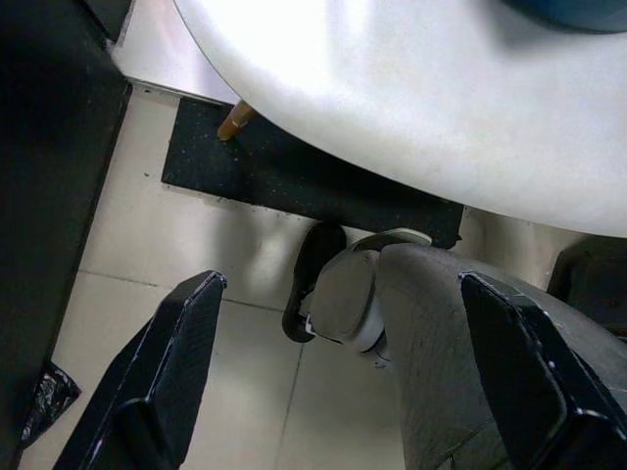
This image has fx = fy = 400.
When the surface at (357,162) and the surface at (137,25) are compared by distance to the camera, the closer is the surface at (357,162).
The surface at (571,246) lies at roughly 0.71 meters from the camera.
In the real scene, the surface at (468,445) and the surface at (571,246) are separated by 0.73 meters, point to point.
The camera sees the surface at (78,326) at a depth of 0.62 meters.
